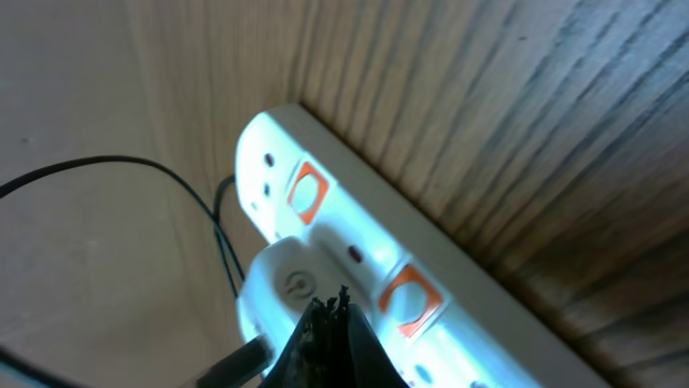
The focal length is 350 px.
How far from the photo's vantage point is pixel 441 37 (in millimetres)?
95

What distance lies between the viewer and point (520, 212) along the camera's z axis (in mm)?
96

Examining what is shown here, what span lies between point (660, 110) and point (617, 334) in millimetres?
57

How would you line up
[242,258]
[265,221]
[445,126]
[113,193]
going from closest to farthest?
[445,126] → [265,221] → [242,258] → [113,193]

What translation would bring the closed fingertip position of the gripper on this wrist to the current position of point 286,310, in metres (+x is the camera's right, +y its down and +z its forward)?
(-0.016, 0.001, 0.010)

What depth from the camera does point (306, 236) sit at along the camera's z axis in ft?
0.462

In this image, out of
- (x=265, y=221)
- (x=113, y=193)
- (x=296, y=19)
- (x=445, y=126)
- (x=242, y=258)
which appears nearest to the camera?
(x=445, y=126)

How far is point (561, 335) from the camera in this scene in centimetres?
10.0

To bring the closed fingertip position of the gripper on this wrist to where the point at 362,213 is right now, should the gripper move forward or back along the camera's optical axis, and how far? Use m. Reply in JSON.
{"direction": "forward", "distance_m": 0.024}

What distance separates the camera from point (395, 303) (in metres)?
0.114

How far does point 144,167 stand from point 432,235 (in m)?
0.442

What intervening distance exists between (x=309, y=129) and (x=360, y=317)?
8.5 centimetres

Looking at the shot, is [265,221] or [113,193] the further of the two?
[113,193]

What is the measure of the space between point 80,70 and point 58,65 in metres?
0.016

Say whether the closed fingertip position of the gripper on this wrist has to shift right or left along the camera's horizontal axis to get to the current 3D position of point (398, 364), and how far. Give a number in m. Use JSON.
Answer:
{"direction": "right", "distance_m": 0.020}

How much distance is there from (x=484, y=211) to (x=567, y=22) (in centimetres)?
5.3

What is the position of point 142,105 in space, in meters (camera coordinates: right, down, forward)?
(-0.223, -0.098, 0.389)

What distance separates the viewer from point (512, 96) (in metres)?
0.086

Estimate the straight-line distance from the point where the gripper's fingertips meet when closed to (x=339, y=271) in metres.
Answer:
0.028

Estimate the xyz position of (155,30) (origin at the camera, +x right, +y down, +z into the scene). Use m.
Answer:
(-0.146, -0.127, 0.272)

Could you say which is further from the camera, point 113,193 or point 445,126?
point 113,193

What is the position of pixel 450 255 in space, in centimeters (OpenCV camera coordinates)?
(3.5, 2.0, 11.2)

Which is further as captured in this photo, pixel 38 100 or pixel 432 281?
pixel 38 100

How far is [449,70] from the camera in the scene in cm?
9.7

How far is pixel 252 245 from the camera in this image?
0.285 m

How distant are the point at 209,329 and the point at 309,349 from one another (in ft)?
2.321

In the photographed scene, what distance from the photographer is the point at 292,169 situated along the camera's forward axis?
139 millimetres
